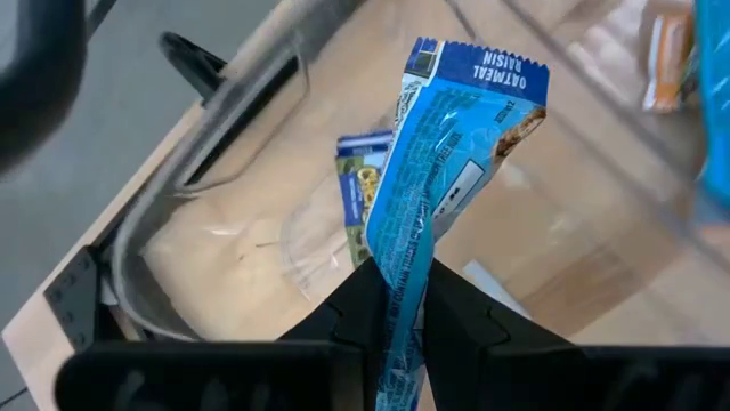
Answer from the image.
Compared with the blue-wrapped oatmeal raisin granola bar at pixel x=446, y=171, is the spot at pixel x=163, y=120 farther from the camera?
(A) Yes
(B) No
A
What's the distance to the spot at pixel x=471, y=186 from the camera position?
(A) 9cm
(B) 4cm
A
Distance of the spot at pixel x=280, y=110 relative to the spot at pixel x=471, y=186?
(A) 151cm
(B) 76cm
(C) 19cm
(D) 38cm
C
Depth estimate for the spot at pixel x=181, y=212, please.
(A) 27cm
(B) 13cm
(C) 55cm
A
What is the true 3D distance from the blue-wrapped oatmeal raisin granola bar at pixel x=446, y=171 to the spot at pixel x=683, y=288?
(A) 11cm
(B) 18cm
B
